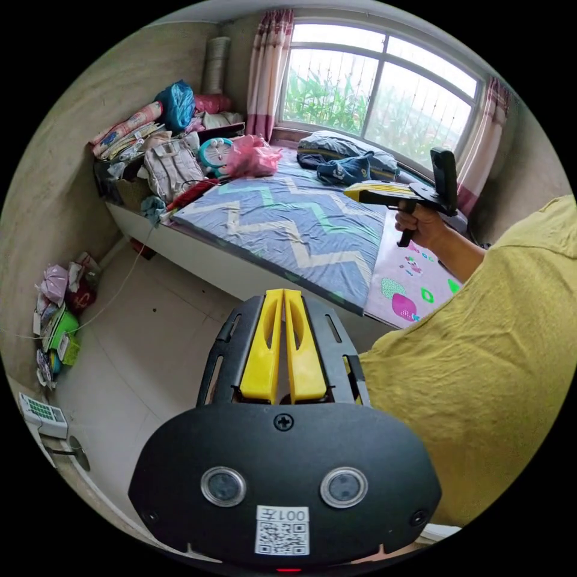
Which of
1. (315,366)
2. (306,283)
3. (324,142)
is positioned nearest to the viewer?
(315,366)

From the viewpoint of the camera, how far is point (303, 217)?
0.893 meters

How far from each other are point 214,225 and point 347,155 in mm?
1512

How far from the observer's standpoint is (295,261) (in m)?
0.724

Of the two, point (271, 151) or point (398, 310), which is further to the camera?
point (271, 151)

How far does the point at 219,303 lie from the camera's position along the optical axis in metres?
1.310

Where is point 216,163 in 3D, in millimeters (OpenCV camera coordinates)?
(-627, -1072, 1069)

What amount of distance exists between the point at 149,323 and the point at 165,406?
2.337 feet

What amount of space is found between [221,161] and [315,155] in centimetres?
92.8

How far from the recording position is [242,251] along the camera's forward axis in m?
0.734

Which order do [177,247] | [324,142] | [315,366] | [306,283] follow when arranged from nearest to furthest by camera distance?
[315,366]
[306,283]
[177,247]
[324,142]

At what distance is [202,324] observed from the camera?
1.236 metres

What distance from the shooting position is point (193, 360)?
1083 millimetres

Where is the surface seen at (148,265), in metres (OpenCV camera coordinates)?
(-1.570, -0.302, 1.426)

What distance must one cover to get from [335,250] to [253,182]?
82.7cm

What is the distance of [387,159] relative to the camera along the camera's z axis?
1260mm

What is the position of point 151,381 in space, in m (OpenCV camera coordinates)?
(-1.078, 0.673, 0.916)

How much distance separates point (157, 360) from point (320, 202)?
1672mm

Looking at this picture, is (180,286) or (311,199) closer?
(311,199)

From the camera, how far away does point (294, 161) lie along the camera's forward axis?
4.710 ft

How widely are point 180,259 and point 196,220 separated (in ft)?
1.271

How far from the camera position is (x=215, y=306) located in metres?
1.302

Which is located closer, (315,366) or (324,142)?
(315,366)
